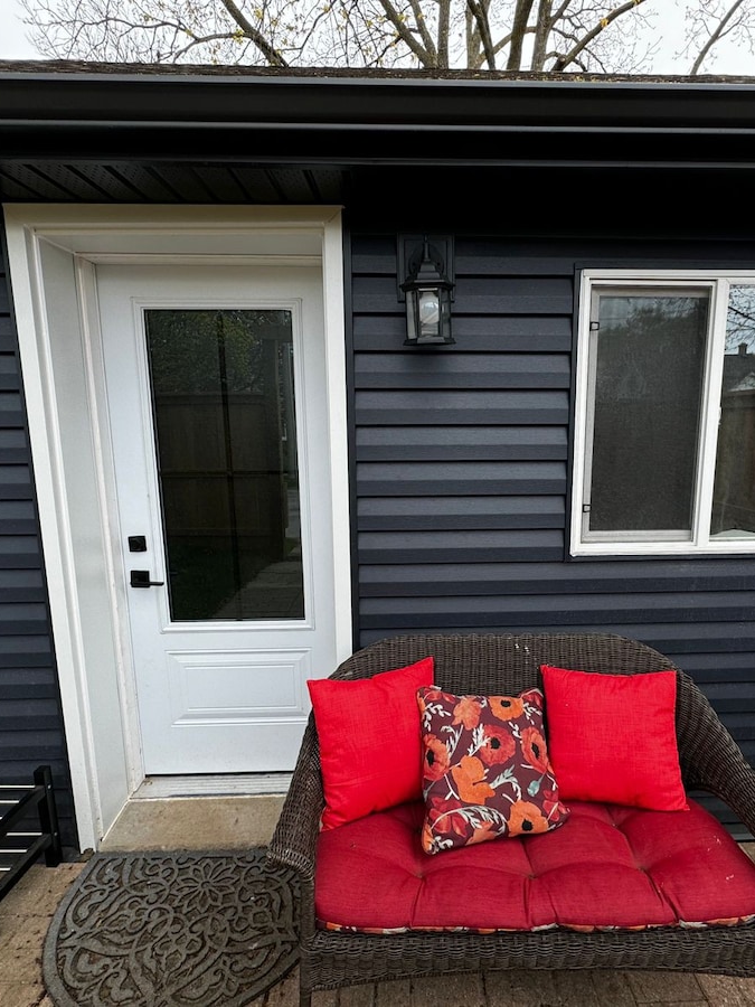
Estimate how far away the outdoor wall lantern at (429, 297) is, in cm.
178.4
